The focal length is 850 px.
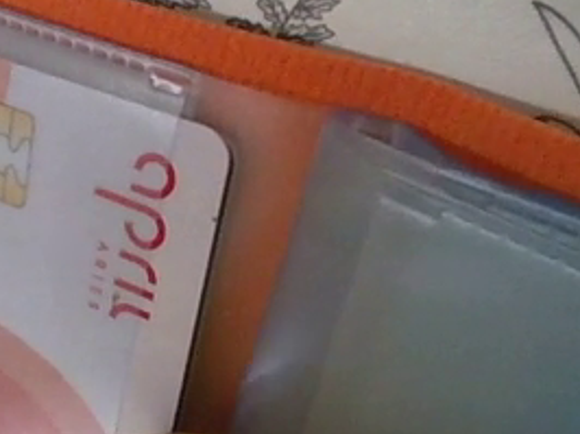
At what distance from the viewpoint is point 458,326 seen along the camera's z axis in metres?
0.083

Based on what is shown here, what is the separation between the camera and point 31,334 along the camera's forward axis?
0.102m

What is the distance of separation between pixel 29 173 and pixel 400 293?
0.043m

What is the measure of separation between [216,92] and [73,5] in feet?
0.063

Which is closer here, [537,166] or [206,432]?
[537,166]

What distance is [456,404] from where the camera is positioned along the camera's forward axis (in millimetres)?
85

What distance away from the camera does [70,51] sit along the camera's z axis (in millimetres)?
89

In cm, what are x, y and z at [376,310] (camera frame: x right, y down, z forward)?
(0.8, 0.9, 8.6)

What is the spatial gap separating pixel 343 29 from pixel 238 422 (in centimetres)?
4.4

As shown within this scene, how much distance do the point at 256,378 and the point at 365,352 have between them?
1.3 centimetres

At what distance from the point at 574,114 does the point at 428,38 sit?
0.047 ft

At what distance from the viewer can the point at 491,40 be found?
0.078 m

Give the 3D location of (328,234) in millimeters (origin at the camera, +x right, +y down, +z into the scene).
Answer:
(3, 2, 86)

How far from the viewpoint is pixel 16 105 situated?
9.3 centimetres

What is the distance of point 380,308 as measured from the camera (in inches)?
3.37

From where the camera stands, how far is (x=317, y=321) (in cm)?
8.9

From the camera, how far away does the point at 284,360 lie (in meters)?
0.091

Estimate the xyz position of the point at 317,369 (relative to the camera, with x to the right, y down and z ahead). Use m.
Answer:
(0.002, 0.015, 0.090)

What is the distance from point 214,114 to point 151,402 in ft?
0.115
